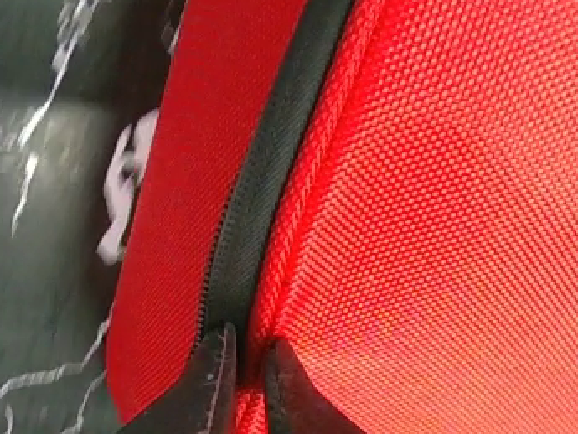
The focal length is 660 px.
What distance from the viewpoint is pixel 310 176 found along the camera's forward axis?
0.12 metres

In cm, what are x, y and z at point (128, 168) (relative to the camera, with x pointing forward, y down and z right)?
(20.8, -1.5, -5.1)

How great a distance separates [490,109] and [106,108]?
0.374 feet

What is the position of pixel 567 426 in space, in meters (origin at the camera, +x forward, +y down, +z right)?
(0.184, 0.059, 0.078)

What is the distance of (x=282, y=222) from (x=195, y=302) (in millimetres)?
34

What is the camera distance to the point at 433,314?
147mm

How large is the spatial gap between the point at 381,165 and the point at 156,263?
0.06 meters

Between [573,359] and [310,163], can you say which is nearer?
[310,163]

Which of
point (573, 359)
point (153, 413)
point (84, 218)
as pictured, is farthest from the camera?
point (84, 218)

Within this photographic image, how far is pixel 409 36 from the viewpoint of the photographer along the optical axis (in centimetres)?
12.1

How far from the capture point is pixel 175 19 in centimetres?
19.2

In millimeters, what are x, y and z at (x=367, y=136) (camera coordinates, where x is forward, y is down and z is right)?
(124, -15, 15)

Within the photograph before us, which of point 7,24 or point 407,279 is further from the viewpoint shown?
point 7,24

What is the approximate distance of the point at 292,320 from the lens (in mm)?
132

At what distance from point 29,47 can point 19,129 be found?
24mm

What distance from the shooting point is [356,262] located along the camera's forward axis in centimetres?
13.3

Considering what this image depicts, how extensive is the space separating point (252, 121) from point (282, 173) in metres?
0.02

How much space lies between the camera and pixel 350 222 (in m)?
0.13

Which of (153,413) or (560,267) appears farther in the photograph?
(560,267)

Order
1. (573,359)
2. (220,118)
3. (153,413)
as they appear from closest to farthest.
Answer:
(153,413)
(220,118)
(573,359)

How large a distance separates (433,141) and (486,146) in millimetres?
13

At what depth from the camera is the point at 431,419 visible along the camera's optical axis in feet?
0.53

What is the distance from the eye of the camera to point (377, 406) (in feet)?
0.50
